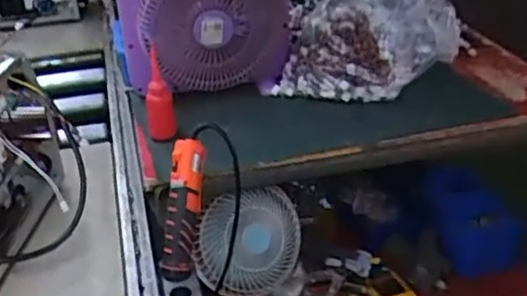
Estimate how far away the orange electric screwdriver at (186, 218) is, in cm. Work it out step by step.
Edges: (190, 138), (175, 281)
Actual size across the line of sight ≈ 20.1 cm
Apparent size = sqrt((190 - 175)^2 + (281 - 138)^2) = 144 px
Focal length ≈ 650 px
Distance from the camera = focal length * actual size / apparent size = 650 * 20.1 / 144 = 90.7 cm
